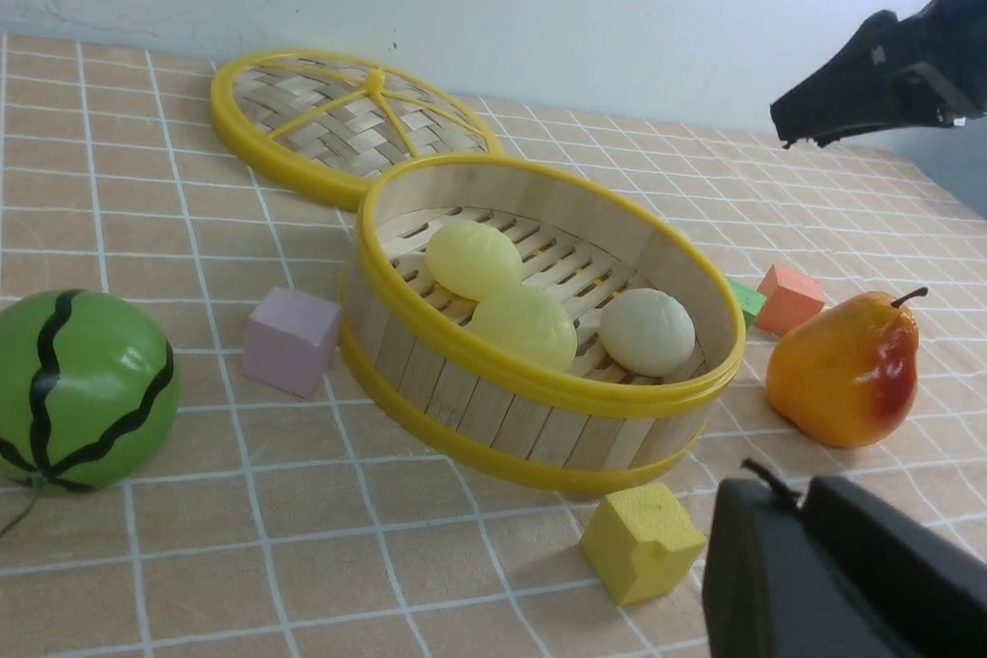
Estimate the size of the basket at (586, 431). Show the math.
Physical span ≈ 19.3 cm
Opposite edges: (355, 236), (708, 412)
Span in the image = √((708 − 355)² + (412 − 236)²) = 394 px
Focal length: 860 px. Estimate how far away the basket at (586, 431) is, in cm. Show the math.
Depth = focal length × physical span / span in the image = 860 × 19.3 / 394 = 42.1 cm
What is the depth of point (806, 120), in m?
0.430
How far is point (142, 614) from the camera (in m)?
0.303
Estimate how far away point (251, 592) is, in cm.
32.3
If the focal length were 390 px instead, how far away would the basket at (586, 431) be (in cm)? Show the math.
Depth = focal length × physical span / span in the image = 390 × 19.3 / 394 = 19.1 cm
